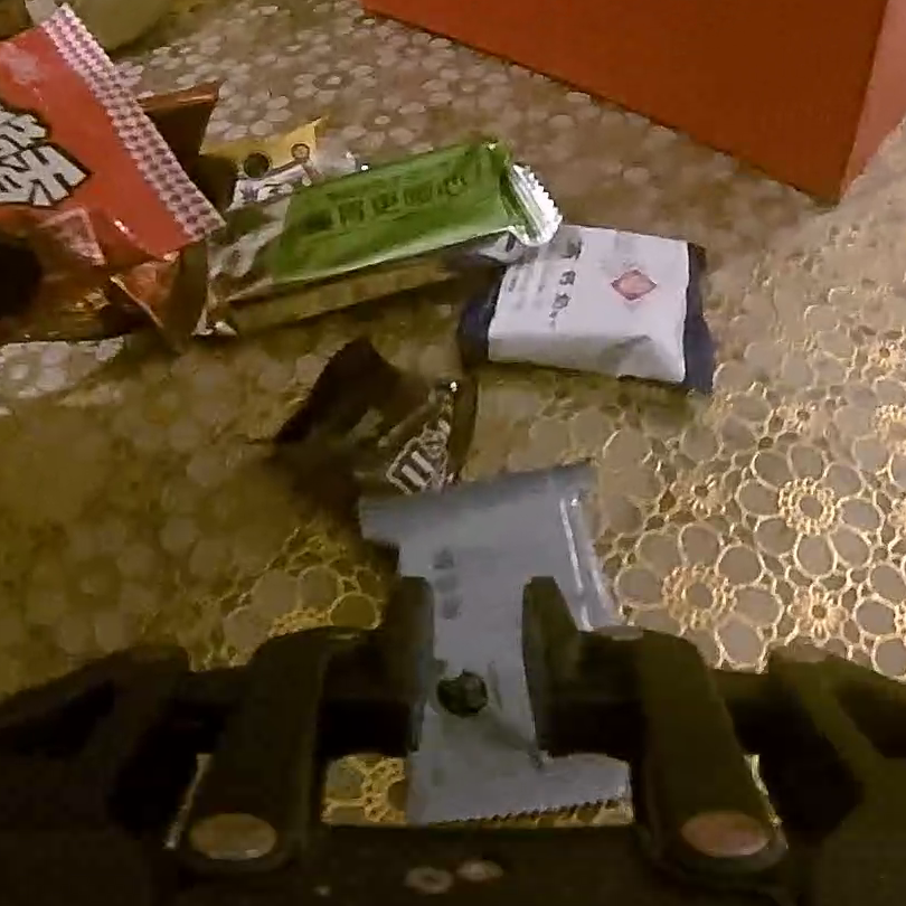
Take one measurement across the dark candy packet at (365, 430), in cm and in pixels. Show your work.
Physical size ≈ 4.7 cm
Endpoints: (298, 404), (459, 467)
Size in pixels = √((459 - 298)² + (467 - 404)²) = 173 px
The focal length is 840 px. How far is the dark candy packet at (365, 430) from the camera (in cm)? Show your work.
Depth = focal length · physical size / size in pixels = 840 · 4.7 / 173 = 22.8 cm
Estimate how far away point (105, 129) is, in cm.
18.3
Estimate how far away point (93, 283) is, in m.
0.169
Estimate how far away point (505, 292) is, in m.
0.266
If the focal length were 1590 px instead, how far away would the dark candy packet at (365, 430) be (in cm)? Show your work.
Depth = focal length · physical size / size in pixels = 1590 · 4.7 / 173 = 43.2 cm
